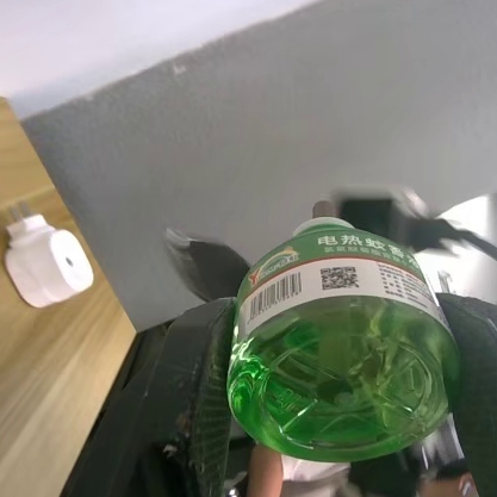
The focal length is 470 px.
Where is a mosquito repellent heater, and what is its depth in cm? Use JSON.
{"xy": [49, 265], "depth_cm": 36.7}
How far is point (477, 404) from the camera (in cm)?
7.8
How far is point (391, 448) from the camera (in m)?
0.094
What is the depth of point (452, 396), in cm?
8.6
